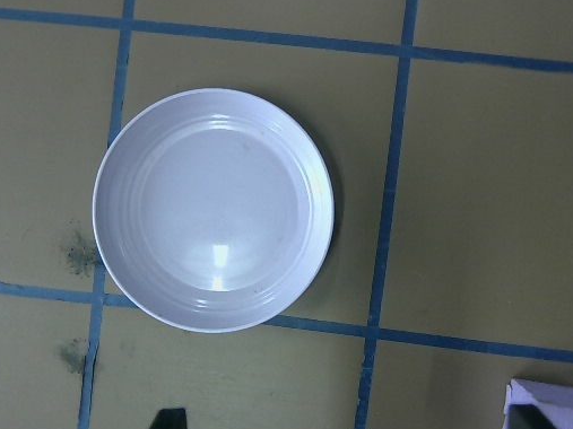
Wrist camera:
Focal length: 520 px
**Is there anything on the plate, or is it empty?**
It is empty.

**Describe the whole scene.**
A pale, round plate sits on a tan surface crossed by blue lines that form a grid. There are a couple of dark smudges on the surface at the left, and part of a pale object shows in the bottom right corner. Dark shapes, likely the gripper's tips, poke in along the bottom edge.

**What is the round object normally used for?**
It is a plate, normally used for serving or holding food.

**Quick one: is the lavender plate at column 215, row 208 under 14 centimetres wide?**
no

